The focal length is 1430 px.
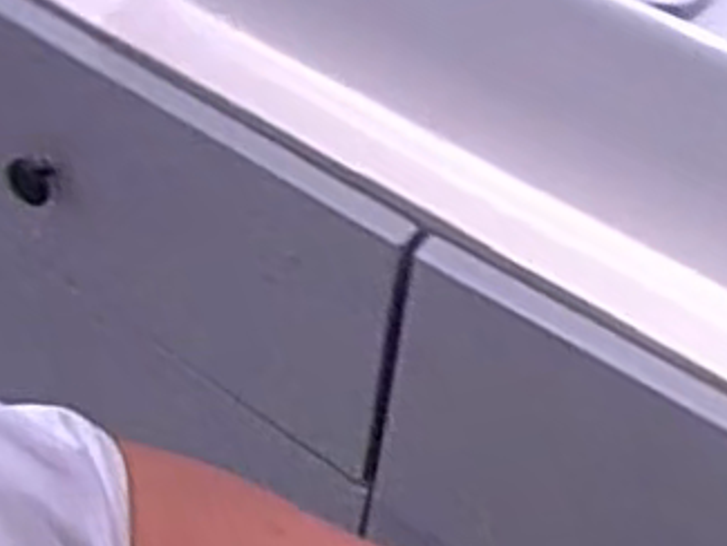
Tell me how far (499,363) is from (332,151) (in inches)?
5.57

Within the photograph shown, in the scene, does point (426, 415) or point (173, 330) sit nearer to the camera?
point (426, 415)

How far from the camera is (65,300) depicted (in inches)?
36.54

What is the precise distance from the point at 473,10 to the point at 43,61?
25.7 centimetres

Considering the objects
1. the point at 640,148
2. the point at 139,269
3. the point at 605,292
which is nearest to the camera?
the point at 605,292

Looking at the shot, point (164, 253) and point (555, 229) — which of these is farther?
point (164, 253)

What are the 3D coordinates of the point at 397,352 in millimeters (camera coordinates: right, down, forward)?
(18, 42, 769)

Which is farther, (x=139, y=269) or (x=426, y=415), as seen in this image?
(x=139, y=269)

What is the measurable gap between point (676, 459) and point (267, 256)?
24.4 centimetres

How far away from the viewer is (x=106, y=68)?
0.799 m

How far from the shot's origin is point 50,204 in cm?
89.7

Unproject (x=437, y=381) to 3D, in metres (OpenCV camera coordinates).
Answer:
(0.039, 0.057, 0.760)

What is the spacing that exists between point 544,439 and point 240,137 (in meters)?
0.226

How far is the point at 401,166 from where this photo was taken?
2.445ft

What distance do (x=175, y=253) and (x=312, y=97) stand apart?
13.5cm

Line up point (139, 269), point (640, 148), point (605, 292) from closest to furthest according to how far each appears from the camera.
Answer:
point (605, 292), point (640, 148), point (139, 269)

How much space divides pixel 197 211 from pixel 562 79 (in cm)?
21.8

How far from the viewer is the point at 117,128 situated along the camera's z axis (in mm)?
823

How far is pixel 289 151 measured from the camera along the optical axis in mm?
758

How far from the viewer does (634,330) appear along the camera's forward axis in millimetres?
687

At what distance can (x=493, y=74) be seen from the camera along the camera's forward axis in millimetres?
791

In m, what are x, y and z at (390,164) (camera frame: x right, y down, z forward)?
(0.014, -0.057, 0.746)

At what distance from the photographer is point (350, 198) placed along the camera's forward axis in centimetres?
74.2
